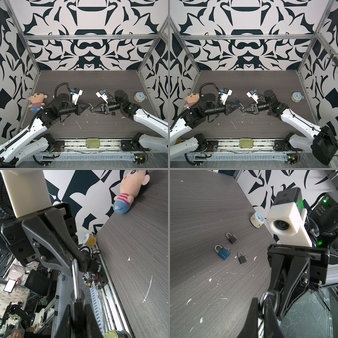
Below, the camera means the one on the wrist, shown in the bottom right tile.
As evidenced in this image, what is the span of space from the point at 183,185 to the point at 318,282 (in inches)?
22.98

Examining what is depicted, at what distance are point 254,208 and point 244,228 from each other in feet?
1.017

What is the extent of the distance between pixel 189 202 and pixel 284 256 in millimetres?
455

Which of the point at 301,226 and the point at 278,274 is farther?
the point at 278,274

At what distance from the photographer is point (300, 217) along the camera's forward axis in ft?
0.349

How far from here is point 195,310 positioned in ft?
0.926

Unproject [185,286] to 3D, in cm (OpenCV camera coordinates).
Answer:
(-19.5, 8.7, 28.9)

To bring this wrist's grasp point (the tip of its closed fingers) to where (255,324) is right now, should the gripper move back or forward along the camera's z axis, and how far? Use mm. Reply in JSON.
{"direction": "back", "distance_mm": 30}

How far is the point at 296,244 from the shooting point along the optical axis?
0.506 ft

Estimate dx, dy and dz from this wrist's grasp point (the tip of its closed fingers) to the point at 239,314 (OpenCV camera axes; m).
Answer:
(-0.054, 0.152, 0.251)

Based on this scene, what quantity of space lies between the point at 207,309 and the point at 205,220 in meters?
0.321

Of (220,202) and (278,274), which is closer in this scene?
(278,274)

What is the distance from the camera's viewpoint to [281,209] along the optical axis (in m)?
0.099

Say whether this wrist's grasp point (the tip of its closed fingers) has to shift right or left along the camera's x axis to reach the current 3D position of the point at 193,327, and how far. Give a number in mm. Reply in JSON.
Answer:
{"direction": "left", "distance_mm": 164}

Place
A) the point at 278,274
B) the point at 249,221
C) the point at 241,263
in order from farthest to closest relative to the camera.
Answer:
the point at 249,221, the point at 241,263, the point at 278,274

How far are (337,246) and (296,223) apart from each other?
0.196m

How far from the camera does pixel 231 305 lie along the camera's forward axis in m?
0.342

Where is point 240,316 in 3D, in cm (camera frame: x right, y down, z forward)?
(-4.6, 20.6, 34.5)

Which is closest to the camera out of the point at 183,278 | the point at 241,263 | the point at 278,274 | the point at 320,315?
the point at 278,274

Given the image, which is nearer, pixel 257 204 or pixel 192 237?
pixel 192 237

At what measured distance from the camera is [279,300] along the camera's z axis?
0.119 meters

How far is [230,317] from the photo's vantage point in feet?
1.066

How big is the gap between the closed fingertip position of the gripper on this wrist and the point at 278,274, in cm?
5.5

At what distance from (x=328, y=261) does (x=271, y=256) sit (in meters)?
0.085

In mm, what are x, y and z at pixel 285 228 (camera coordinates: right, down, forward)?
(38, -29, 111)

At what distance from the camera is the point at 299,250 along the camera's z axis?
0.152 m

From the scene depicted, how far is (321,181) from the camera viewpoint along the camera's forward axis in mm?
480
